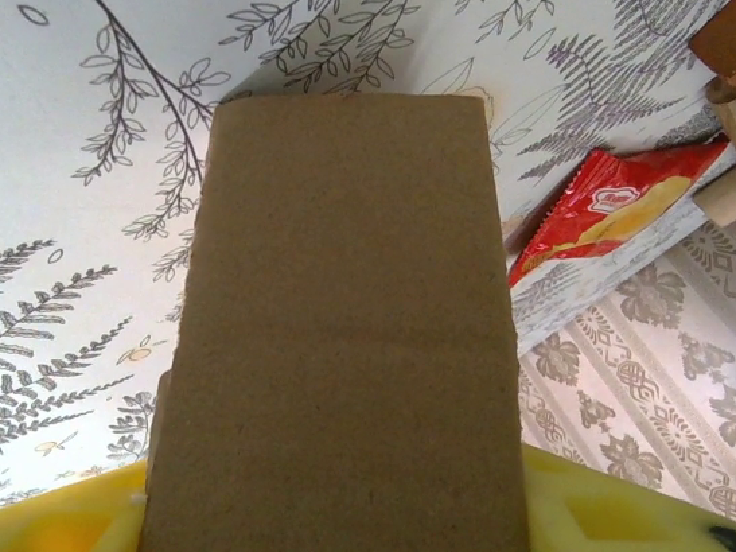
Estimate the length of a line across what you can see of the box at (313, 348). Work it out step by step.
Actual span ≈ 4.9 cm
Edges: (178, 348), (514, 348)
Apparent span = 514 - 178 = 336 px
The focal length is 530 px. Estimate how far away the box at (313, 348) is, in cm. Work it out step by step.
Distance from the camera = focal length * actual span / apparent span = 530 * 4.9 / 336 = 7.7 cm
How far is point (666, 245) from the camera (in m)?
0.443
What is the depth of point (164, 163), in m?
0.109
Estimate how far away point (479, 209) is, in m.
0.085
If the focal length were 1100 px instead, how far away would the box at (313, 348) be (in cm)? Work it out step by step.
Distance from the camera = focal length * actual span / apparent span = 1100 * 4.9 / 336 = 16.0 cm
